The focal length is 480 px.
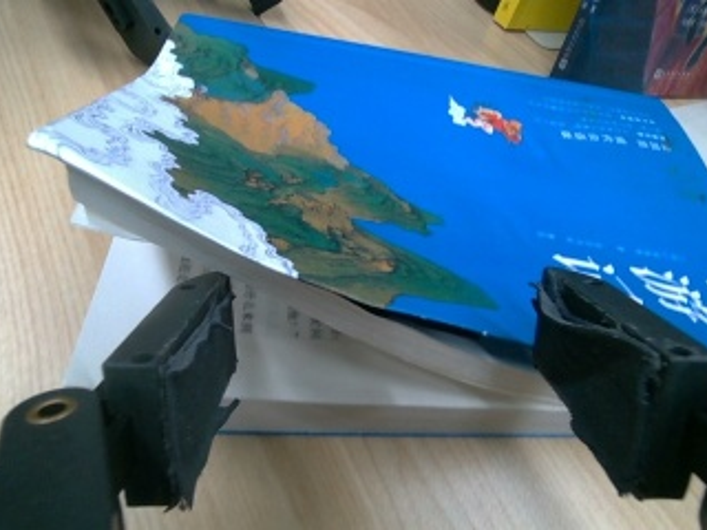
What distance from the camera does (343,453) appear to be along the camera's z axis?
5.67 inches

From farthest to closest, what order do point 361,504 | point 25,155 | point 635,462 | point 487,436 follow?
point 25,155, point 487,436, point 361,504, point 635,462

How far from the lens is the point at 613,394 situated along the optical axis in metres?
0.074

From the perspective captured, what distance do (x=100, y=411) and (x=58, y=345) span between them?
0.100m

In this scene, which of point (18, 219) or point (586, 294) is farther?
point (18, 219)

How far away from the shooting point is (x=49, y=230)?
0.537 ft

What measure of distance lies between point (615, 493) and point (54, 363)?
18.0cm

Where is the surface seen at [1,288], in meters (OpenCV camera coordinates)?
(-0.111, 0.007, 0.149)

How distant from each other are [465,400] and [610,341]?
0.248 feet

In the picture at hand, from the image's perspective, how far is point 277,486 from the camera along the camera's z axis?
13.5 cm

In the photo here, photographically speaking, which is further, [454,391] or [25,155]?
[25,155]

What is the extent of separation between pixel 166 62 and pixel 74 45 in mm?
90

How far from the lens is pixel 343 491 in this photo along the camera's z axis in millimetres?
138

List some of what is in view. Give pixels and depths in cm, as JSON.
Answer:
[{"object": "page block", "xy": [341, 365], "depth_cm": 13.7}]

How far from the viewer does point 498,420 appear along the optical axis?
150mm

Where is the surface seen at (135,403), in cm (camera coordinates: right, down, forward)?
(-2.9, 1.8, 6.3)

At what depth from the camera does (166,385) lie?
6.3 cm

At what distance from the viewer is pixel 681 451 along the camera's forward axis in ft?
0.224
